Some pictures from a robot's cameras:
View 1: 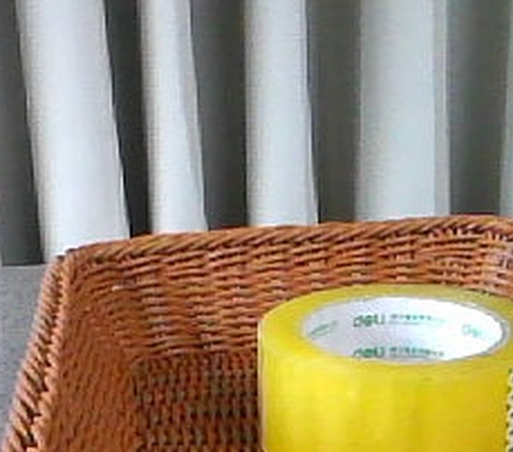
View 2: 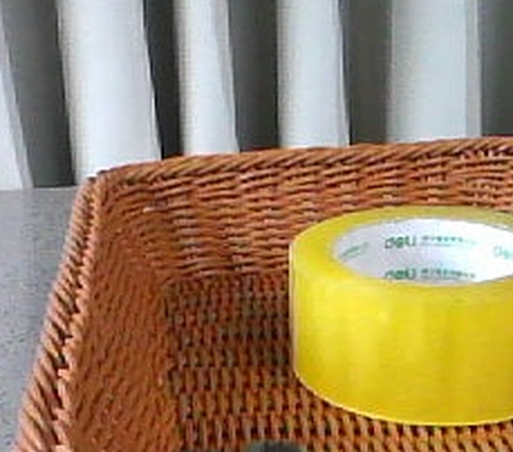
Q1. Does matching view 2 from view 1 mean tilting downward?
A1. yes

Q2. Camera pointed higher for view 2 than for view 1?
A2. no

